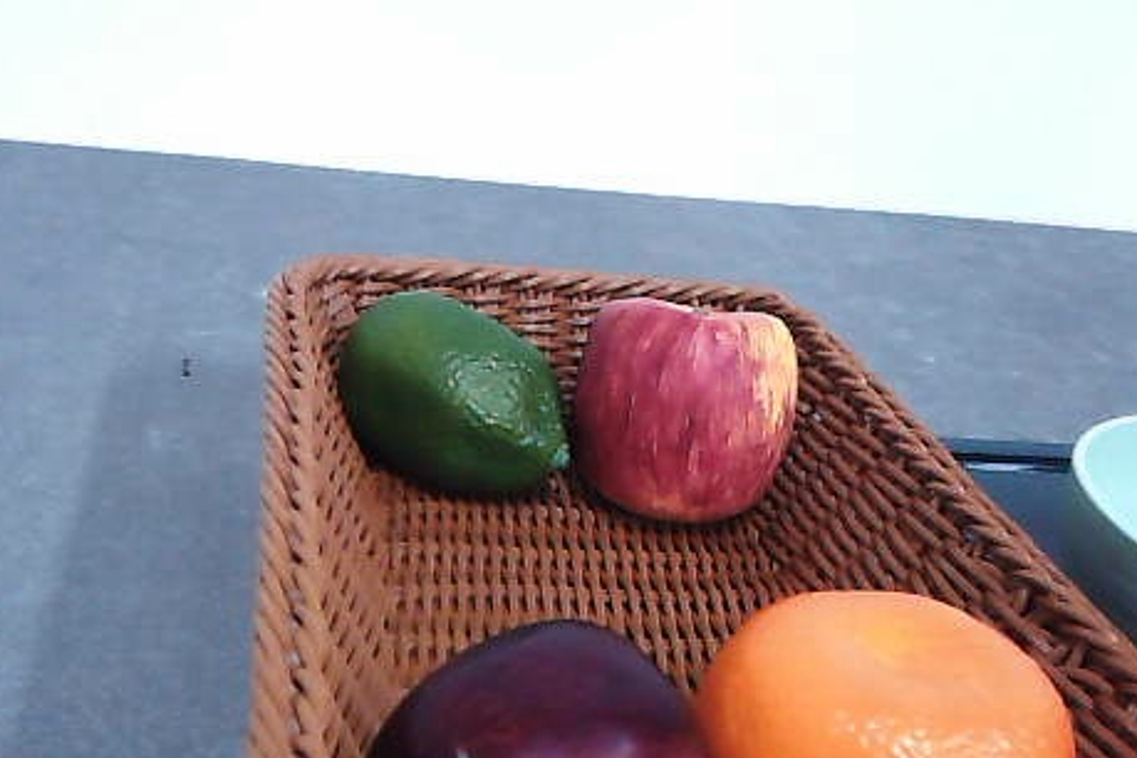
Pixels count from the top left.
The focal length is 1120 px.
Measure the width of the apple seen at (684, 409) from the image. Tell me briefly. Answer: roughly 6.8 cm
Report the depth value at the apple seen at (684, 409). Tell me briefly. Answer: 33.5 cm.
If I'm looking through this camera, how far away is the dark red fruit seen at (558, 736)? Tell me briefly. Answer: About 20.2 cm.
